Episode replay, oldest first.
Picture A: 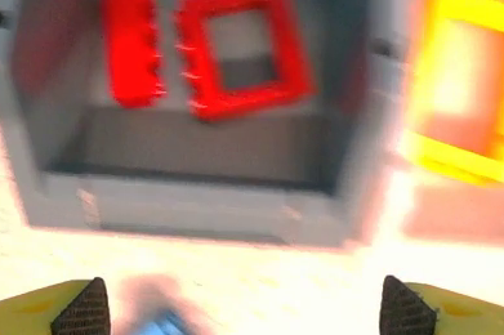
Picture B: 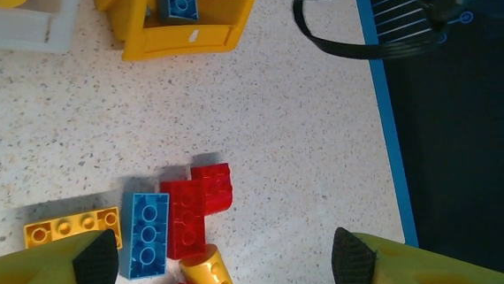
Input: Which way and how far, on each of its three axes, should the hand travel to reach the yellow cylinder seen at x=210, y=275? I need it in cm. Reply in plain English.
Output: I'd say 1 centimetre left, 17 centimetres down and 13 centimetres forward.
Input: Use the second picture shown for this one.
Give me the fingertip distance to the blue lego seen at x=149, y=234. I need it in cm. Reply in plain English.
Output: I estimate 20 centimetres.
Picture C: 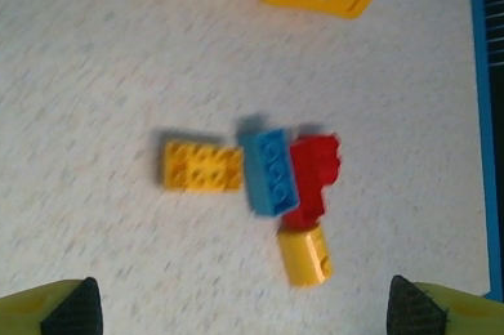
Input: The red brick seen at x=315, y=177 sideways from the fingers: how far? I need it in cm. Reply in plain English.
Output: For the red brick seen at x=315, y=177: 6 centimetres right.
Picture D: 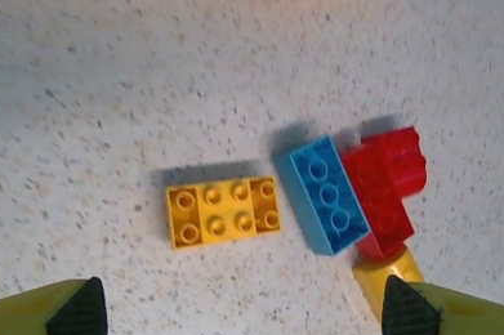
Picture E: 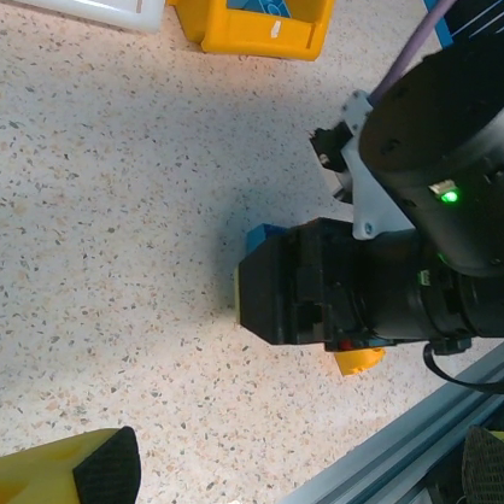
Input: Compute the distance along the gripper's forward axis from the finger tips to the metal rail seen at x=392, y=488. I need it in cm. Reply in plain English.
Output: Looks like 18 centimetres.
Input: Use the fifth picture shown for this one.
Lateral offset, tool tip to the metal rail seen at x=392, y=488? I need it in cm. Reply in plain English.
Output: Something like 7 centimetres right.
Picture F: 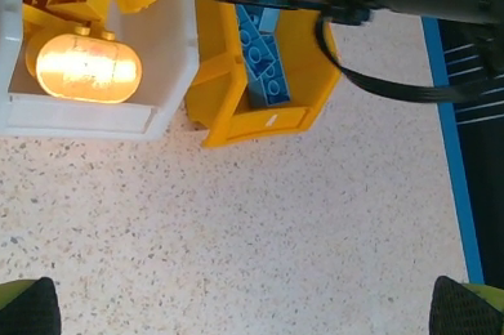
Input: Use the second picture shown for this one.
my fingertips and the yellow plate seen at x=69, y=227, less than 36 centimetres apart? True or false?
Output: True
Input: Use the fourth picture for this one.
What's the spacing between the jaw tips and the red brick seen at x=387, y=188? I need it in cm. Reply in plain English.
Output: 24 centimetres from the fingertips.
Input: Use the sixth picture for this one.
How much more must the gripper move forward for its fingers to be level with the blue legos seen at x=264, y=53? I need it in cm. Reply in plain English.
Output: About 35 centimetres.
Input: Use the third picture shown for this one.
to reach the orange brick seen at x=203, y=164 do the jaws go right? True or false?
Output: False
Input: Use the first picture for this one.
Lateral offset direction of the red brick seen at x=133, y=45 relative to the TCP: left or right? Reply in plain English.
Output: It's left for the red brick seen at x=133, y=45.
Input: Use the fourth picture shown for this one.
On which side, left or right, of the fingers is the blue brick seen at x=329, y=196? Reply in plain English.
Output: The blue brick seen at x=329, y=196? right.
